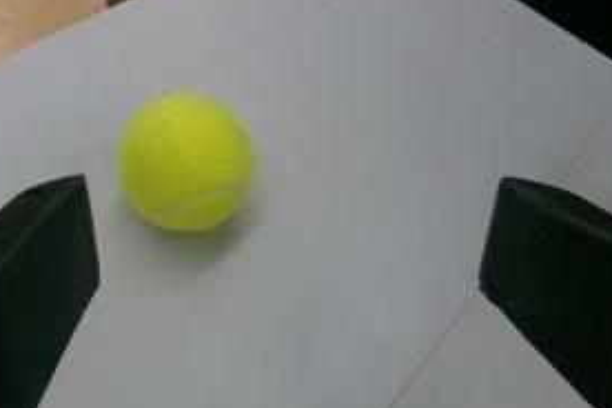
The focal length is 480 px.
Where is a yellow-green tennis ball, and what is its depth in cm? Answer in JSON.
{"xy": [185, 151], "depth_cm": 20.7}
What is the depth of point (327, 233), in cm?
27.0
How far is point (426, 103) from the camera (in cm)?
33.5
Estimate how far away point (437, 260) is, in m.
0.27
